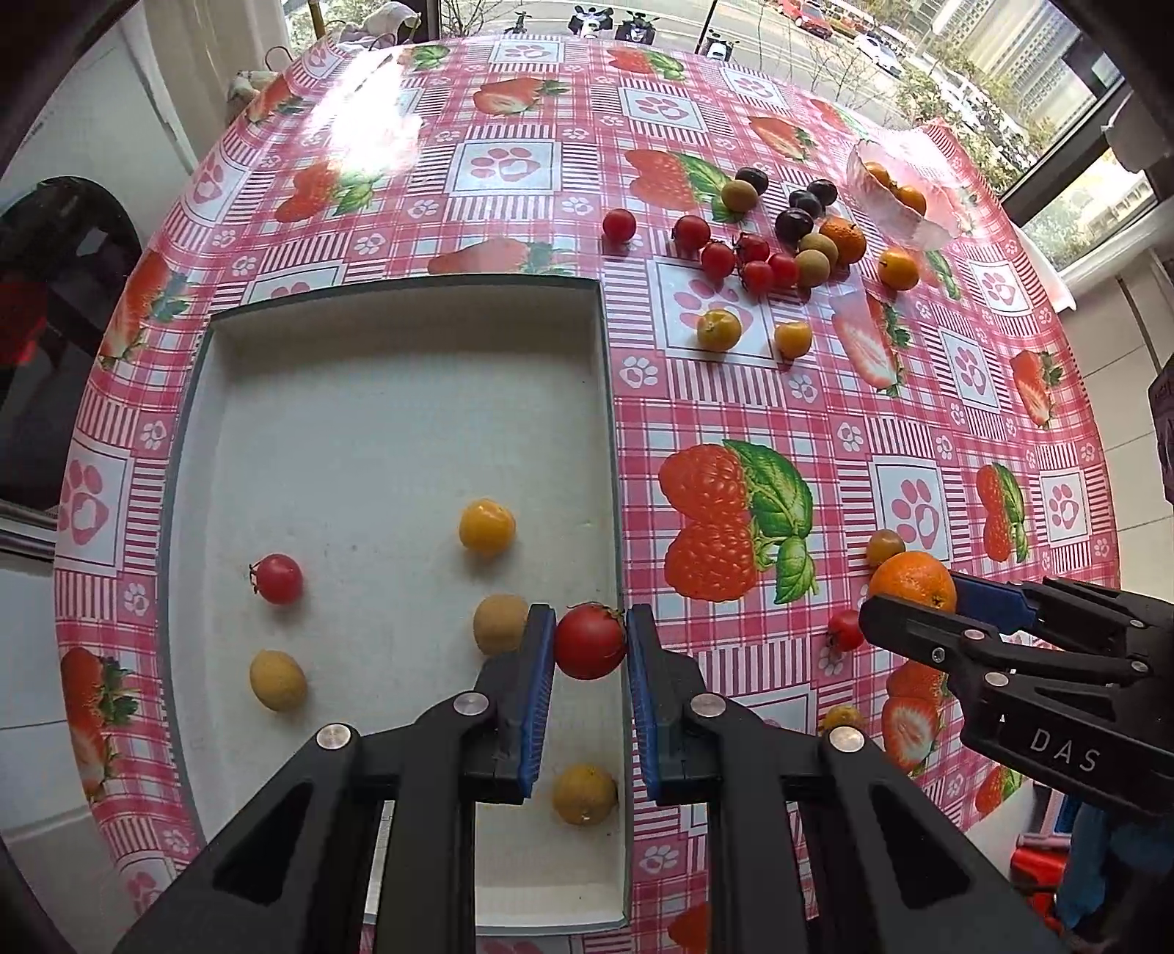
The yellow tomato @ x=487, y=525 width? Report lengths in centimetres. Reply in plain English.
It measures about 2.3 cm.

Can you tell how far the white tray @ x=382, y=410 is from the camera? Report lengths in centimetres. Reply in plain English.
About 19.6 cm from the camera.

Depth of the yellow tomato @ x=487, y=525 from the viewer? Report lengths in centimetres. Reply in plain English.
Around 17.2 cm.

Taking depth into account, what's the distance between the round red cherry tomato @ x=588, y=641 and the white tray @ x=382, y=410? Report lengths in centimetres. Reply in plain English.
Roughly 15.1 cm.

